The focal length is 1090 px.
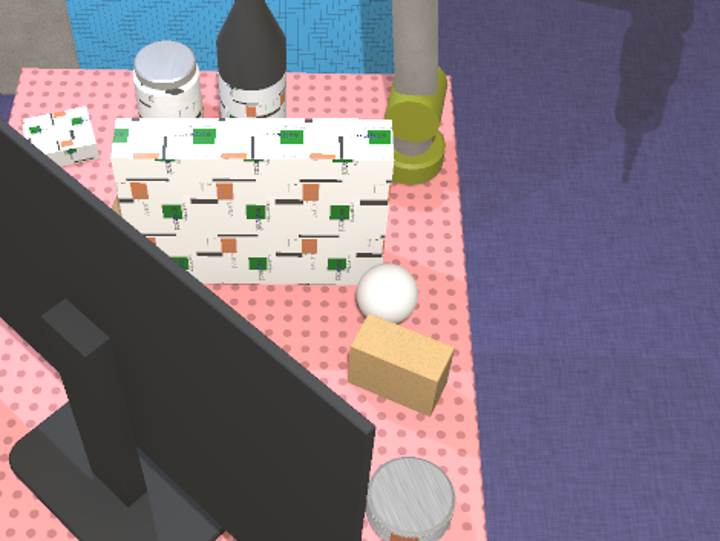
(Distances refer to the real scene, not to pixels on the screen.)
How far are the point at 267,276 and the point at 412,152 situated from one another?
23.7cm

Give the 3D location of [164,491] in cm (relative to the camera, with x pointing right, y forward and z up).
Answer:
(-19.1, 105.0, -21.7)

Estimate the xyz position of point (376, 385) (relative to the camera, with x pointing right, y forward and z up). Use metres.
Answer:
(0.017, 1.128, -0.119)

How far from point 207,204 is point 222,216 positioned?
2.4 cm

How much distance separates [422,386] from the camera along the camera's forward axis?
1092 mm

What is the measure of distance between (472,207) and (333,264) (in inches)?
50.23

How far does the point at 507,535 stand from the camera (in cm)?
196.3

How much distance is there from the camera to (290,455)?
0.712 m

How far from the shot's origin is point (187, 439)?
854 millimetres

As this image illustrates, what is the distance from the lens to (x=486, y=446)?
2071 millimetres

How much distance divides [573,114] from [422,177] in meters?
1.406

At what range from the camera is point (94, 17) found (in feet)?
5.715

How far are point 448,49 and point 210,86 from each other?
4.683 ft

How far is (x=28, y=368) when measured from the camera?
1138 millimetres

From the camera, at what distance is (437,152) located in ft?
4.297

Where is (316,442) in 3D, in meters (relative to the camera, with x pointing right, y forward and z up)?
(-0.027, 0.665, -0.106)

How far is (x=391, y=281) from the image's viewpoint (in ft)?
3.776

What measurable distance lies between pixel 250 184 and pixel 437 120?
0.259 metres
